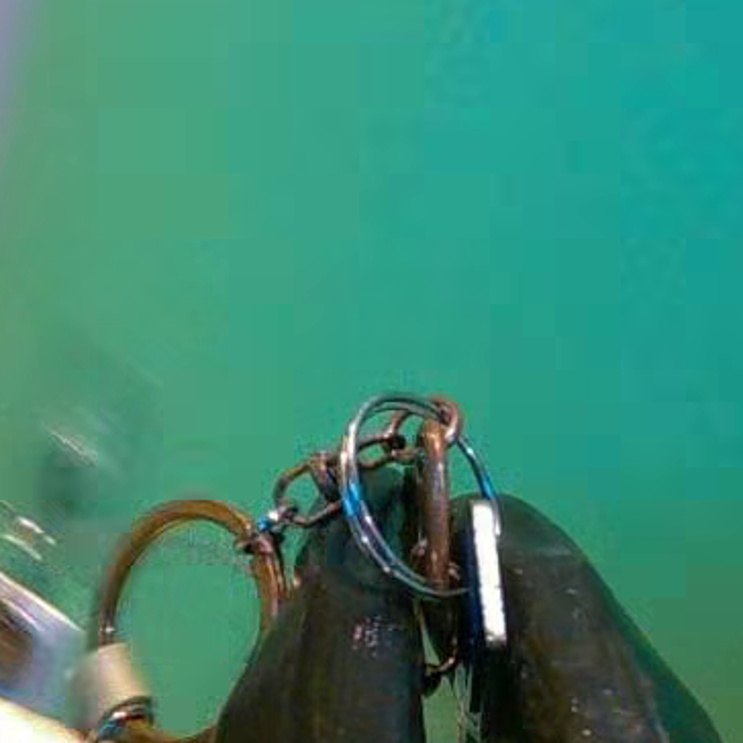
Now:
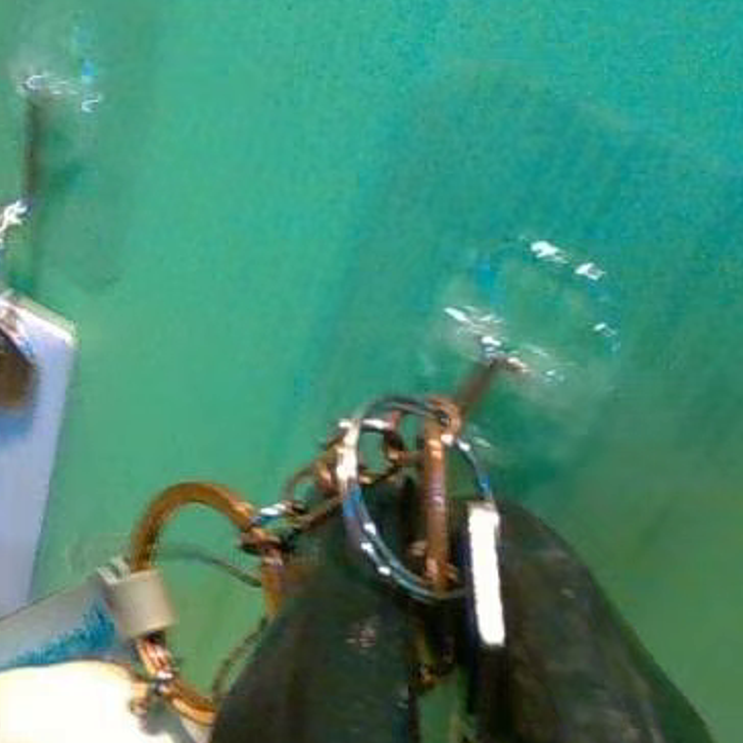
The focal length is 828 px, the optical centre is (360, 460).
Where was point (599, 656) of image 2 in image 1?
on the gripper
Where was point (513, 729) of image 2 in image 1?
on the gripper
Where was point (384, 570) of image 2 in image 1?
on the gripper
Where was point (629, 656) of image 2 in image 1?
on the gripper
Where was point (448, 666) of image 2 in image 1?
on the gripper
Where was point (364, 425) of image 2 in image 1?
on the gripper
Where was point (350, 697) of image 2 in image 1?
on the gripper
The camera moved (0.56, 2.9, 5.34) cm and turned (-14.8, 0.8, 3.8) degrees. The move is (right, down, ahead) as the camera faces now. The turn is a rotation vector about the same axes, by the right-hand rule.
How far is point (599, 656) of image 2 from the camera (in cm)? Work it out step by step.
Match in image 1: it moves with the camera, so can't triangulate
Depth ≈ 7.0 cm
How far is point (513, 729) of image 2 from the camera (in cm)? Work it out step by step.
Match in image 1: it moves with the camera, so can't triangulate
Depth ≈ 6.9 cm
